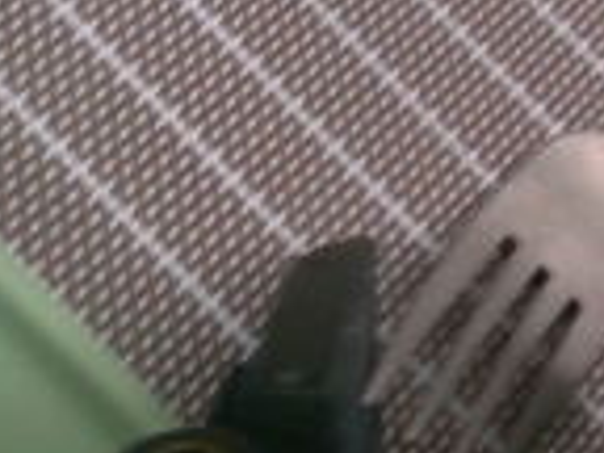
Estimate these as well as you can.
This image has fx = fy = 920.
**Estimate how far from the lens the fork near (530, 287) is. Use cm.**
11.7 cm

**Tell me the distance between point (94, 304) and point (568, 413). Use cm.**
5.9 cm

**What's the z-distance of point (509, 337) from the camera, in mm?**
114 mm

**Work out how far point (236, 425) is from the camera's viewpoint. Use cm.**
7.1 cm

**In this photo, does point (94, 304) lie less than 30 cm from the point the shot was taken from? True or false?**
true

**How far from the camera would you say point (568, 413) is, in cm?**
11.3 cm

